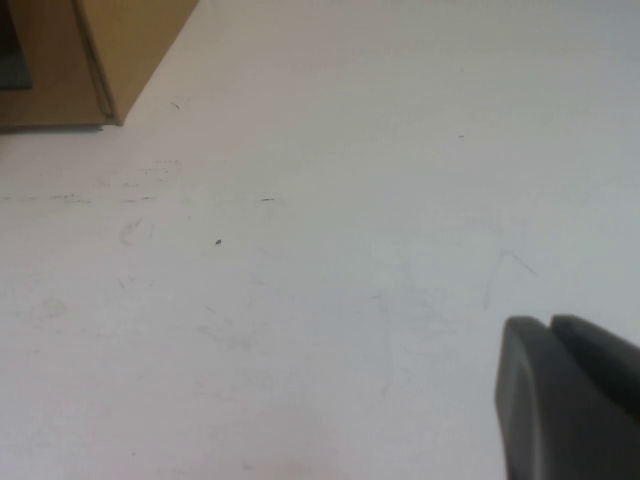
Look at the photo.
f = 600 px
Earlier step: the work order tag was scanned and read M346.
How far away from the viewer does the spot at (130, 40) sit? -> roughly 47.4 cm
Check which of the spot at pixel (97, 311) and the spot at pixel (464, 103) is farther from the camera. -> the spot at pixel (464, 103)
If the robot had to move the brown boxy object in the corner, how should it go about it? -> It should move closer for a full view first, then grip an edge or side gently so it doesn't dent or scrape it.
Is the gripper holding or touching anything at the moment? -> No, the gripper does not appear to be holding or touching anything.
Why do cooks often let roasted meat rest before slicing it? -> So it keeps more of its juices
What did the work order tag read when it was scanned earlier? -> The work order tag read M346.
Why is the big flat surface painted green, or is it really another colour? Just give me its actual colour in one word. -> White
